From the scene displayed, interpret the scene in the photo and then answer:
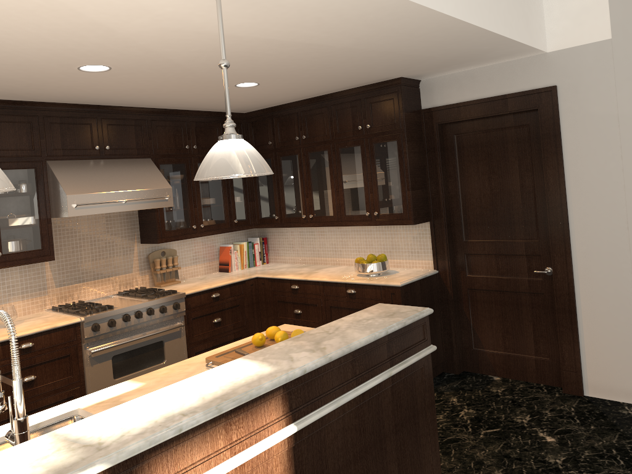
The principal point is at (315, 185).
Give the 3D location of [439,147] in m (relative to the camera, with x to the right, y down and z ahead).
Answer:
(1.08, -0.33, 4.74)

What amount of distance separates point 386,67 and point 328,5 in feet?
5.36

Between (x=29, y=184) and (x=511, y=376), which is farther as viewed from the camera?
(x=511, y=376)

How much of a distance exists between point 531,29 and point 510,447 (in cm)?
280

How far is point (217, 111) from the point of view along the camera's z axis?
5593 mm

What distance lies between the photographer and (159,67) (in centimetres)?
351

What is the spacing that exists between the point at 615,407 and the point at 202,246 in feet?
12.9

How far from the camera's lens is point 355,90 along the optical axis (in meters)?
4.92

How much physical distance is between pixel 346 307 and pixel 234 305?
1162mm

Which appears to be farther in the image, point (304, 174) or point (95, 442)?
point (304, 174)

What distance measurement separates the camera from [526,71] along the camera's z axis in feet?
13.9

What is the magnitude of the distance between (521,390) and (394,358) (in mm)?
2368

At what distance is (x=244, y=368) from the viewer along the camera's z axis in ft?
6.63

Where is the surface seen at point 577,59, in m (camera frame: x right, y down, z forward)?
(1.91, -0.92, 3.98)

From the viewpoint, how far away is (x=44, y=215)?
168 inches

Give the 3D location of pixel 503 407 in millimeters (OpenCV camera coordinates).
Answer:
(1374, 1630, 3998)

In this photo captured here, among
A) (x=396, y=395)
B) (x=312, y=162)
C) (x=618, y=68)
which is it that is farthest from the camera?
(x=312, y=162)

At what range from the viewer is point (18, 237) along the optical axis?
13.5 ft

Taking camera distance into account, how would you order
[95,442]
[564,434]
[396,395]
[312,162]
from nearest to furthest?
1. [95,442]
2. [396,395]
3. [564,434]
4. [312,162]

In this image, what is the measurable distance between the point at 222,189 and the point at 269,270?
966mm

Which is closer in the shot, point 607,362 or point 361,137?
point 607,362

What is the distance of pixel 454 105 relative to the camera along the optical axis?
15.1 ft

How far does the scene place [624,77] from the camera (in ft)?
12.4
